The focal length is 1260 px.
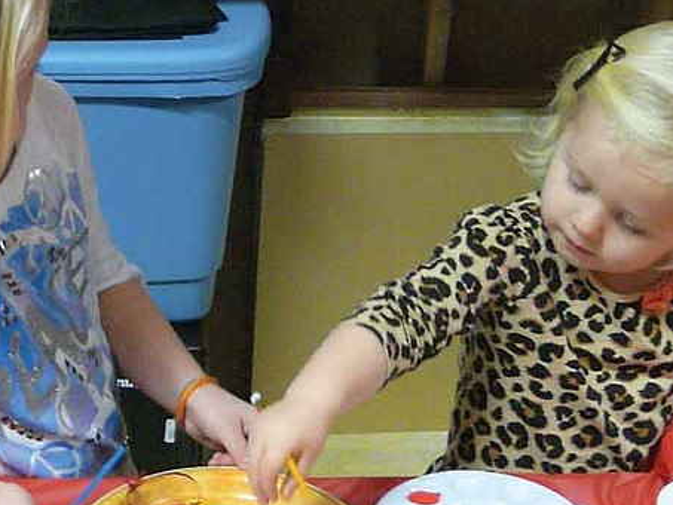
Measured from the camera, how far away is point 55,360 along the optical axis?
1200mm

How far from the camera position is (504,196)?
237 centimetres

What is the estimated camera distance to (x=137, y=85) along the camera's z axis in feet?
5.83

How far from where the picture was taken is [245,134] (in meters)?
2.30

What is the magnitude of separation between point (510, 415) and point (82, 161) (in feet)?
1.72

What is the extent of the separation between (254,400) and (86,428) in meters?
0.17

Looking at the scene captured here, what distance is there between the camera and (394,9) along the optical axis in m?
2.33

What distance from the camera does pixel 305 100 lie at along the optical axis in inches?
89.3

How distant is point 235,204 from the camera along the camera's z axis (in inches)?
93.0

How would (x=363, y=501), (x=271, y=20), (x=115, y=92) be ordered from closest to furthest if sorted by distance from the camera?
1. (x=363, y=501)
2. (x=115, y=92)
3. (x=271, y=20)

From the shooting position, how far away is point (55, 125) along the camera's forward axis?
1.26 meters

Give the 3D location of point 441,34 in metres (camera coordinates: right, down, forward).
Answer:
(0.19, -0.39, 2.30)

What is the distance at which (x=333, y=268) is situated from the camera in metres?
2.37

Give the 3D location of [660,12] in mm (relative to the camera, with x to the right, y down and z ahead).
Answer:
(588, -436, 2333)

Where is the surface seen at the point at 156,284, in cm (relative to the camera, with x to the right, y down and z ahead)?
(-28, 5, 194)

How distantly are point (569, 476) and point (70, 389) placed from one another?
48 cm

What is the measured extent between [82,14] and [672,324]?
0.97 m

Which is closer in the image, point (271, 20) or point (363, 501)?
point (363, 501)

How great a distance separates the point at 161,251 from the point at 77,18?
0.37 meters

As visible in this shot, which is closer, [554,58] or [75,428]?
[75,428]

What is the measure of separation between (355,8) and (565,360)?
1.17m

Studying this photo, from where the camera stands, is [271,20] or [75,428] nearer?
[75,428]

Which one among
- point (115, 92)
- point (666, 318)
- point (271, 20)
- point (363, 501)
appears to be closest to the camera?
point (363, 501)
